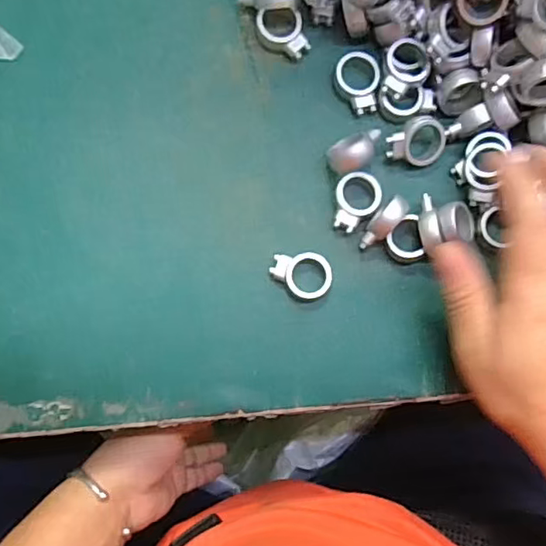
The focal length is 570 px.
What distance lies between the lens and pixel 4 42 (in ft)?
1.113

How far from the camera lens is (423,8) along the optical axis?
0.329 m

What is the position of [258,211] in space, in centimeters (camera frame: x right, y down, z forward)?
(-0.7, -3.1, 33.3)

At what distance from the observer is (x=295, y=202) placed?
336 millimetres

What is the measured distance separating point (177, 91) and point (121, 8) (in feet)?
0.190

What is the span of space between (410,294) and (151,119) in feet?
0.587

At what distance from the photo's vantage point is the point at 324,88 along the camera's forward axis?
1.158ft

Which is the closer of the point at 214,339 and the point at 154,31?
the point at 214,339

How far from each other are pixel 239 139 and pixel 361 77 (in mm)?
79

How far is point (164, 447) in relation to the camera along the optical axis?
0.370 metres

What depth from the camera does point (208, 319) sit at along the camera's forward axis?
1.049 feet

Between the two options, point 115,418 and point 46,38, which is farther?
point 46,38

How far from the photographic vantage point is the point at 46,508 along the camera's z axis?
1.069 ft

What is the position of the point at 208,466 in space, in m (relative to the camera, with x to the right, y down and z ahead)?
(-0.051, 0.161, 0.448)

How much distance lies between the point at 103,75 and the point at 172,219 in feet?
0.301

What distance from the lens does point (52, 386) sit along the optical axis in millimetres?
310

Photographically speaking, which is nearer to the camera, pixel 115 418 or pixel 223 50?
pixel 115 418

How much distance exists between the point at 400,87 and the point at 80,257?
0.203 meters

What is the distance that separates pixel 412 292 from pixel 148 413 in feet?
0.544

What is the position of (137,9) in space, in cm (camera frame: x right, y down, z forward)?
(-7.6, -14.6, 35.6)

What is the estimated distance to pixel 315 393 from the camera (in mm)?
317
